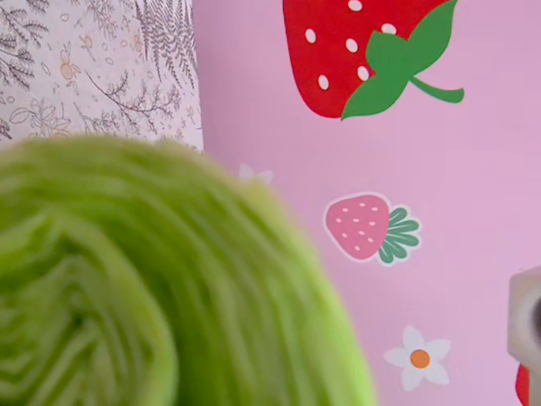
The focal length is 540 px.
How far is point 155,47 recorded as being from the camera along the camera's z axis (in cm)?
53.4

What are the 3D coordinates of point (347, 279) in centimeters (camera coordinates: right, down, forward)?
(7.5, 7.8, 59.4)

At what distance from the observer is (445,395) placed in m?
0.56

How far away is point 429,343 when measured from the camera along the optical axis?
568mm

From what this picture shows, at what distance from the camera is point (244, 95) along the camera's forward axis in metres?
0.64

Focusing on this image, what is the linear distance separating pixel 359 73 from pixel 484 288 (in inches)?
8.97

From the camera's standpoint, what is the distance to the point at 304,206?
0.61 m

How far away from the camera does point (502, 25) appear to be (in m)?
0.56

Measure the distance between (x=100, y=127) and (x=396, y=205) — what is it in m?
0.30

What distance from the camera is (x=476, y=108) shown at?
1.853 feet

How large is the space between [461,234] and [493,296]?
0.198 feet

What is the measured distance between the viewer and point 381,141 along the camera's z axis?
589 millimetres

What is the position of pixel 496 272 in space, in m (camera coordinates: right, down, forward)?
(0.199, 0.065, 0.554)

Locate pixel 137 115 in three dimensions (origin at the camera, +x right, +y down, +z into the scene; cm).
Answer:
(-12.3, -7.3, 49.1)

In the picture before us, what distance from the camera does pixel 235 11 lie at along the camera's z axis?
25.22 inches
